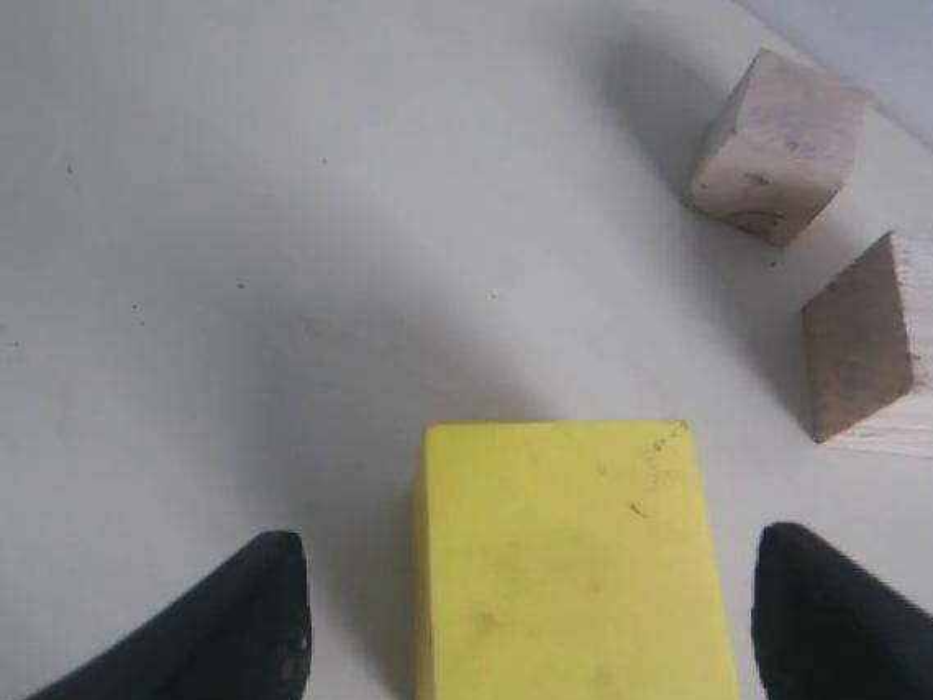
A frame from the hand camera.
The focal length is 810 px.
**Question:** In the camera image, with column numbers increasing rightward, does the small wood cube @ <778, 154> have a smaller or larger column number than the gripper?
**Answer:** larger

**Question:** Would an on-camera flash light the small wood cube @ <778, 154> more strongly than the yellow cube @ <569, 607>?
**Answer:** no

**Question:** Where would you grab the small wood cube @ <778, 154>, its left or right side, to pull it out toward the nearest side edge of the image?
**Answer:** right

**Question:** Suppose the yellow cube @ <569, 607> and the small wood cube @ <778, 154> were shifted, keeping their distances from the camera, so it looked straight through both. Which would be in front, the small wood cube @ <778, 154> or the yellow cube @ <569, 607>?
**Answer:** the yellow cube

